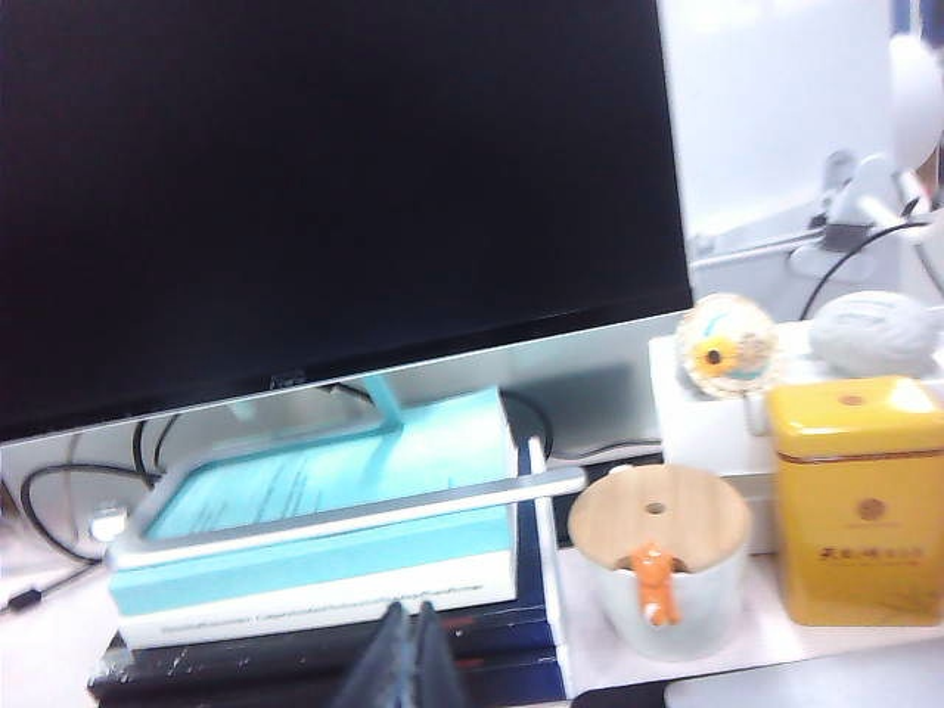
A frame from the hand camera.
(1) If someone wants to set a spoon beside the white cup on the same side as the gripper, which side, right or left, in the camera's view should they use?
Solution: left
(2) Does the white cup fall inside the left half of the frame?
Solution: no
